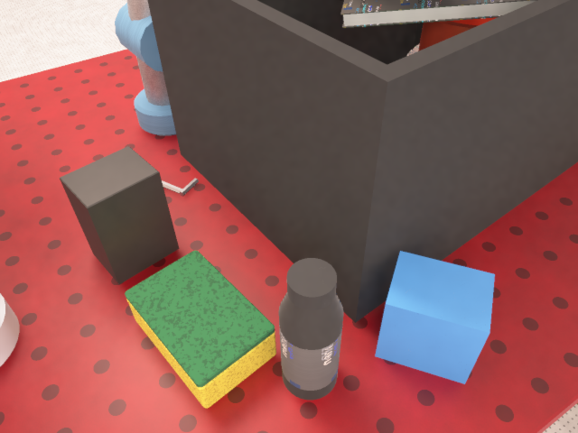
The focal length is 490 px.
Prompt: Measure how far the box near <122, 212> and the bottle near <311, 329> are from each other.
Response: 194 mm.

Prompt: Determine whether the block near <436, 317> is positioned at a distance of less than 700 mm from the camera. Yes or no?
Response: Yes.

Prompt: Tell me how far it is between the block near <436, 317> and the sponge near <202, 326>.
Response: 167 mm.

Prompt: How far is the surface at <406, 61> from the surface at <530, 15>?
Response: 107 mm.

